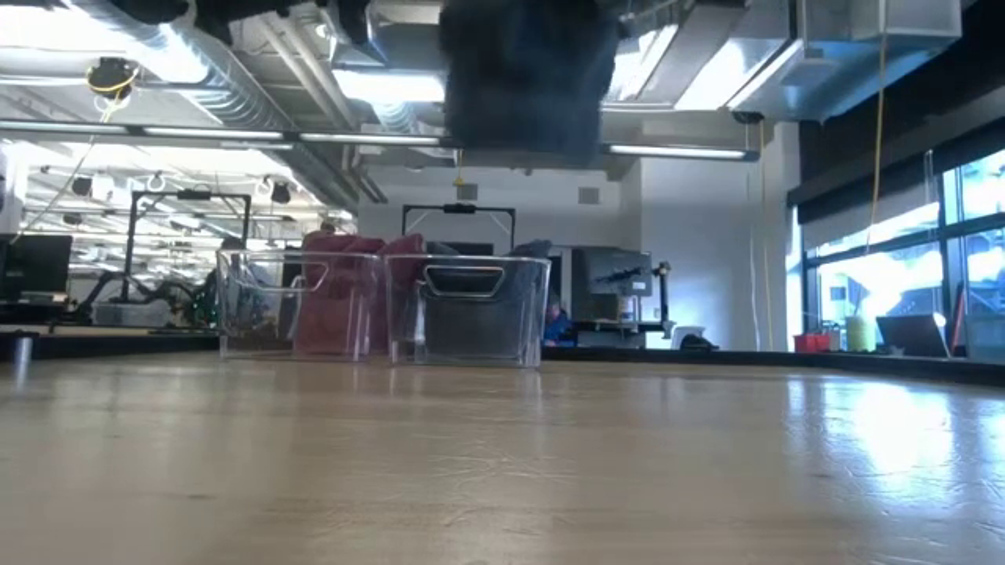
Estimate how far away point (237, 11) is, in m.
0.505
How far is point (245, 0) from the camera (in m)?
0.495
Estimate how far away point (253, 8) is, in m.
0.506
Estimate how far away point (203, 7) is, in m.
0.494
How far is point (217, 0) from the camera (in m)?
0.492
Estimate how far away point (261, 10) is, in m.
0.512
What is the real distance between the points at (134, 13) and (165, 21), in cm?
2.5
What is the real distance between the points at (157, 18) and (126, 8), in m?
0.026
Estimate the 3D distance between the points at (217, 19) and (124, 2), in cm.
7.4
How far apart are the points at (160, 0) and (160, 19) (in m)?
0.035
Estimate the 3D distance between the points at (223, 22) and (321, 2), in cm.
10.2
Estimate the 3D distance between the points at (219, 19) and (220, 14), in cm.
0.8
